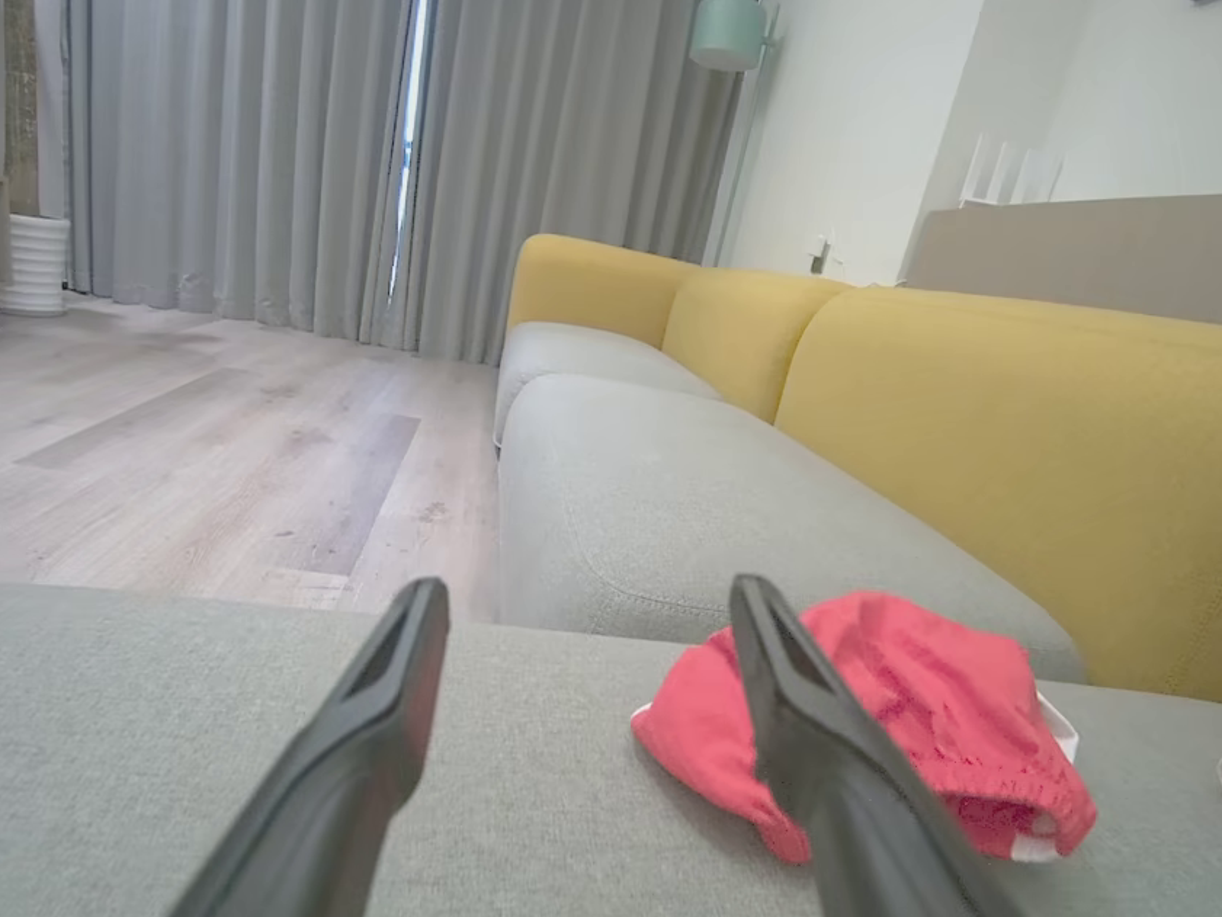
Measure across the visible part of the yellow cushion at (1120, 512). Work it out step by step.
Actual span ≈ 40.4 cm
Endpoints: (1087, 662), (1164, 320)
Span in pixels = √((1164 − 1087)² + (662 − 320)²) = 351 px
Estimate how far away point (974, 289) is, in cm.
153.1
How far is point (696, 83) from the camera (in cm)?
322.3
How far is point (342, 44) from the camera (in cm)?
299.1
